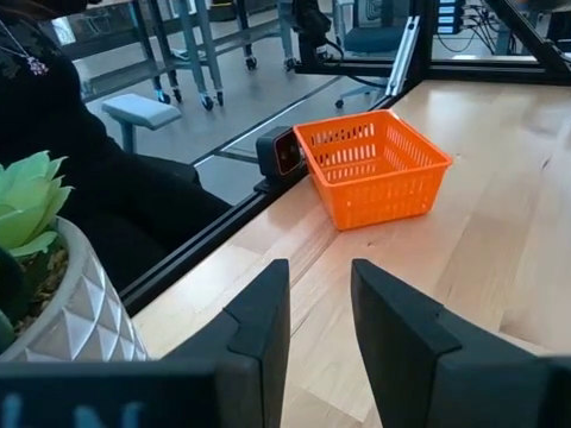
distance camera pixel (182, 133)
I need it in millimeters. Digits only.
2879
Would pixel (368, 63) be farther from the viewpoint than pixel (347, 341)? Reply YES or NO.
YES
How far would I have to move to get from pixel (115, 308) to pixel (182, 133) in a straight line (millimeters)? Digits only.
2871
